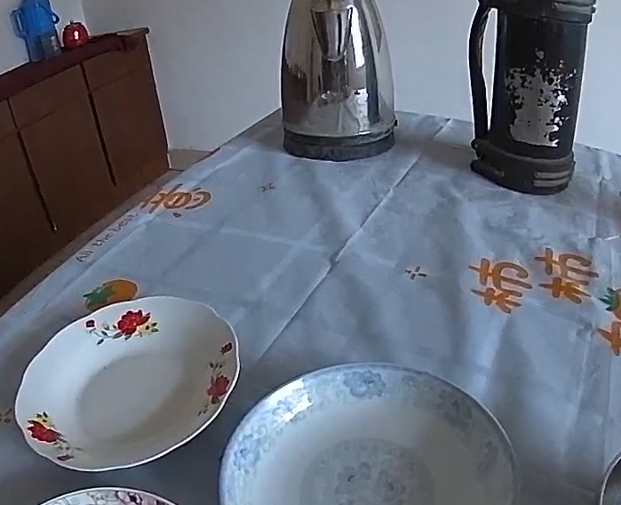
(1) Please tell me the depth of the spot at (66, 340) as seen from the camera. Answer in m. Reply in plain English.
Solution: The spot at (66, 340) lies at roughly 0.421 m from the camera.
(2) Please tell me the depth of the spot at (208, 493) as seen from the camera. Answer in m. Reply in plain English.
Solution: The spot at (208, 493) lies at roughly 0.319 m from the camera.
(3) Please tell me the depth of the spot at (274, 276) as seen from the camera. Answer in m. Reply in plain English.
Solution: The spot at (274, 276) lies at roughly 0.513 m from the camera.
(4) Please tell me the depth of the spot at (152, 57) as seen from the camera. Answer in m. Reply in plain English.
Solution: The spot at (152, 57) lies at roughly 2.517 m from the camera.
(5) Please tell me the depth of the spot at (525, 181) as seen from the camera. Answer in m. Reply in plain English.
Solution: The spot at (525, 181) lies at roughly 0.631 m from the camera.
(6) Please tell me the depth of the spot at (88, 105) as seen from the camera. Answer in m. Reply in plain English.
Solution: The spot at (88, 105) lies at roughly 2.232 m from the camera.
(7) In this picture, how far from the camera is the spot at (185, 70) (m)? Reply in plain English.
Solution: The spot at (185, 70) lies at roughly 2.485 m from the camera.
